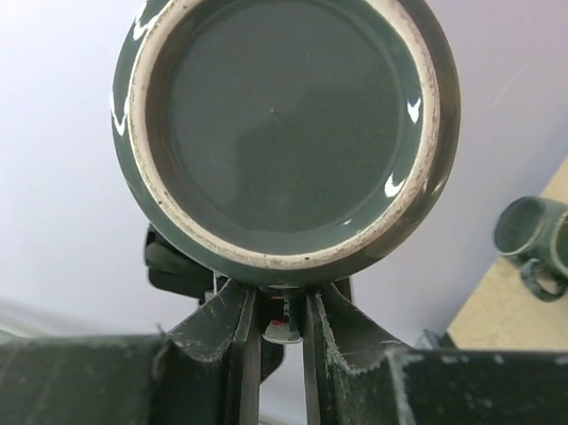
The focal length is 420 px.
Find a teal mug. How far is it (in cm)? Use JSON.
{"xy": [284, 98], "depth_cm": 9.8}
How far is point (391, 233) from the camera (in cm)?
9.7
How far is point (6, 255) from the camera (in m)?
0.687
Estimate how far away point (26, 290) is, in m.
0.707
